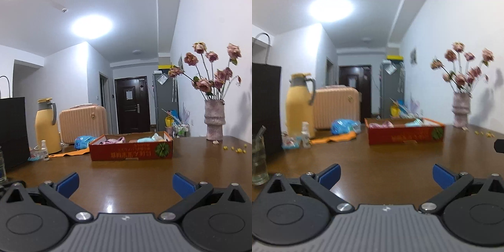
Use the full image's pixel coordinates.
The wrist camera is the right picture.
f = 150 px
Relative to the camera, the red cardboard box near (405, 133) sits at a depth of 54.7 centimeters.
Looking through the camera, point (294, 36) is about 247.4 centimeters away.
From the red cardboard box near (405, 133) to point (440, 90) it is 128.7 centimeters.
The distance between the lens and the brown table near (388, 159) is 42.3 centimeters.
Going straight from point (404, 78) to the brown table near (388, 159) covers 311.9 centimeters.
Taking depth into account, point (318, 17) and point (347, 208) are 342.1 centimeters apart.
Of point (318, 17) and point (501, 188), the one with the larger depth is point (318, 17).
Between point (347, 208) and point (404, 78), the more distant from the lens is point (404, 78).
